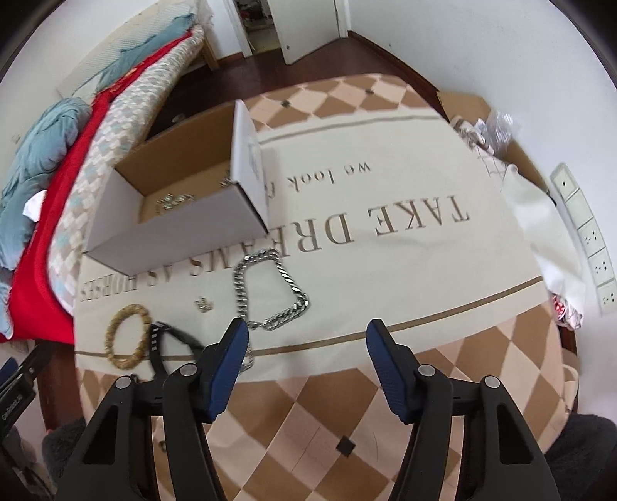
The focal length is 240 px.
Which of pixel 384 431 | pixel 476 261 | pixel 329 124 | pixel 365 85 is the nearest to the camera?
pixel 384 431

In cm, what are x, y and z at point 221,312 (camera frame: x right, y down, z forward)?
(-7.1, 4.2, 18.5)

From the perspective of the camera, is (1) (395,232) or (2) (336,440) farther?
(1) (395,232)

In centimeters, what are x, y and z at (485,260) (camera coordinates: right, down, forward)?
(15.5, -0.1, 16.4)

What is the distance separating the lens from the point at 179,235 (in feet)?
0.571

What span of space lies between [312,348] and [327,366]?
0.018m

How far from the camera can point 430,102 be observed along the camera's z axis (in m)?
0.883

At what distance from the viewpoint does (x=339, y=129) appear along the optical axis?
242mm

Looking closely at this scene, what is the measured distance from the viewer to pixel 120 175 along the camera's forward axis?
0.212m

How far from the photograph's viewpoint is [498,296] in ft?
0.498

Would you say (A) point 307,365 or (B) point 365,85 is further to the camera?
(B) point 365,85

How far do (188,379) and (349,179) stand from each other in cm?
20.5

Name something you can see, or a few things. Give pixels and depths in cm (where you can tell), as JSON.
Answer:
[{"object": "cardboard box", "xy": [181, 231], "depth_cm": 16.9}, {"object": "worktop", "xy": [405, 246], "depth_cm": 18.1}, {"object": "tiny earring", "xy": [204, 304], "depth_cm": 19.0}, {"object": "silver chain", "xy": [270, 288]}]

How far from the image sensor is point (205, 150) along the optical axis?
0.750 ft

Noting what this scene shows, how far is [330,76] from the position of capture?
1.073 metres

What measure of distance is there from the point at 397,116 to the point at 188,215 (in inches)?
10.30

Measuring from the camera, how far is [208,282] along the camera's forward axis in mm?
197

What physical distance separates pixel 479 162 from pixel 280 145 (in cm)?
23.1
